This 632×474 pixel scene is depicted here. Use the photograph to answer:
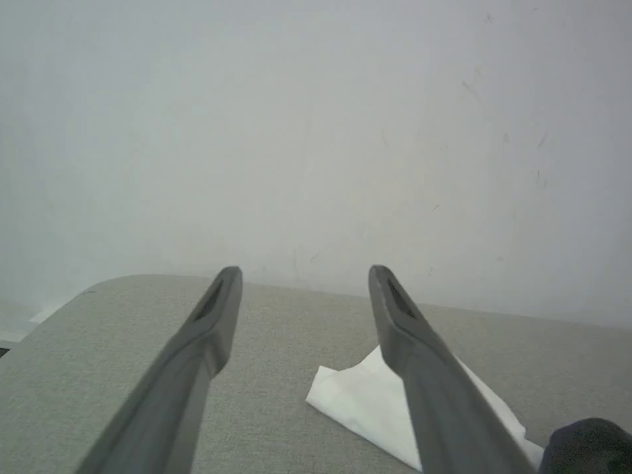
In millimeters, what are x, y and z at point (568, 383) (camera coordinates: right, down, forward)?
(274, 160, 347)

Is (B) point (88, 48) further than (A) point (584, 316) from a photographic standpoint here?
No

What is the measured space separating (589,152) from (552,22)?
0.728 feet

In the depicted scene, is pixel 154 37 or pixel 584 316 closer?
pixel 154 37

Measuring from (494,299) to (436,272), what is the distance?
14.1 centimetres

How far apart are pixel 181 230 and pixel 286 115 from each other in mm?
285

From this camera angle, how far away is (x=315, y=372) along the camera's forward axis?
31.7 cm

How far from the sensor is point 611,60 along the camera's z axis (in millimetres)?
475

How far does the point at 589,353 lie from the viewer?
16.20 inches

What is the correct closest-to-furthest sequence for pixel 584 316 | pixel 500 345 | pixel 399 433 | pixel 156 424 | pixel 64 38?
pixel 156 424 → pixel 399 433 → pixel 500 345 → pixel 64 38 → pixel 584 316

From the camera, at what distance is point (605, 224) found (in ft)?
1.927

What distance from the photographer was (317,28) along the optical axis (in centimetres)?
46.8

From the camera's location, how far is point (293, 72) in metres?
0.493

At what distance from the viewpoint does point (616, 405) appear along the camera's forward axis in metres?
0.322

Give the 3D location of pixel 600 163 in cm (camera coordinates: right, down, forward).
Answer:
(49.1, -12.6, 54.1)

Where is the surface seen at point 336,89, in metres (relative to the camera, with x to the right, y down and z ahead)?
(0.031, -0.231, 0.501)

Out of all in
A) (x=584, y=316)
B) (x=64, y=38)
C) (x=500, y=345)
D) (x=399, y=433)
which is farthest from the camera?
(x=584, y=316)

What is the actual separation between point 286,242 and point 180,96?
11.84 inches

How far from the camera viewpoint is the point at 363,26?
46.6cm

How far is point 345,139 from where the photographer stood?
0.532m

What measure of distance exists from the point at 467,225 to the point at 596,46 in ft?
1.099

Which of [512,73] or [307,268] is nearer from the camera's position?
[512,73]

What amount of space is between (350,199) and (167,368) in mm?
520
